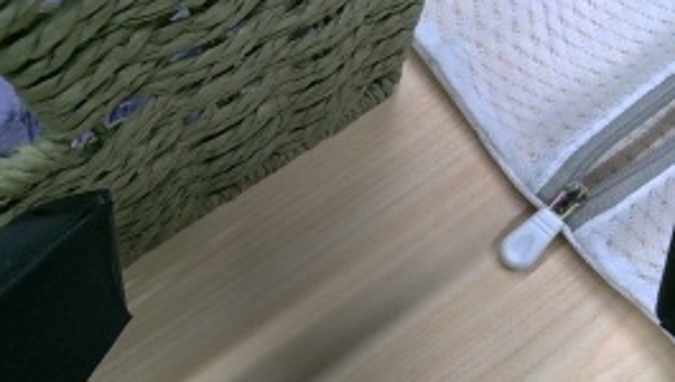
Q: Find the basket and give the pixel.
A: 194,44
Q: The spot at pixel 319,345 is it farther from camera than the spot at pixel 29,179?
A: Yes.
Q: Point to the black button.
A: I can't find the black button in this picture.
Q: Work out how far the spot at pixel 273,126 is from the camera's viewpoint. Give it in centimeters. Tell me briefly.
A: Estimated at 14.3 centimetres.
